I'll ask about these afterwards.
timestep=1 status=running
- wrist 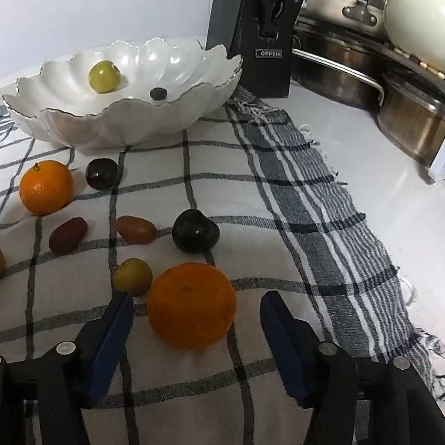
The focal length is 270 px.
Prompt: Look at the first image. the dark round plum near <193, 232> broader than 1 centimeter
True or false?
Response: True.

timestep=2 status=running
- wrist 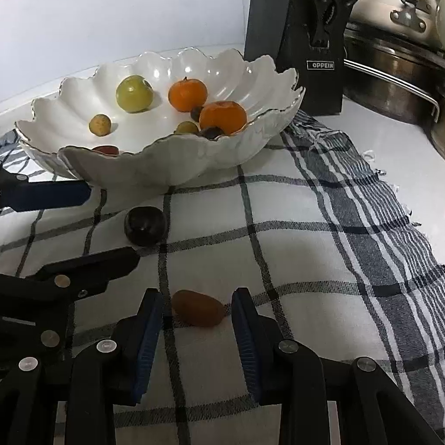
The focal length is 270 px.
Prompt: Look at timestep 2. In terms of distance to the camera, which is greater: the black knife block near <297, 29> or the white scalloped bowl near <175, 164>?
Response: The black knife block.

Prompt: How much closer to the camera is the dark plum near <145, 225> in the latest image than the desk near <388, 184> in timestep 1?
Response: 6.3 centimeters.

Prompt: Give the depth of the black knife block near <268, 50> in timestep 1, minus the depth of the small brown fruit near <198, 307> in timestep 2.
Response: 16.6 centimeters.

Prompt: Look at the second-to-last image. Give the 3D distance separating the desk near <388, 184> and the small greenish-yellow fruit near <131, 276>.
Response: Roughly 26.8 centimeters.

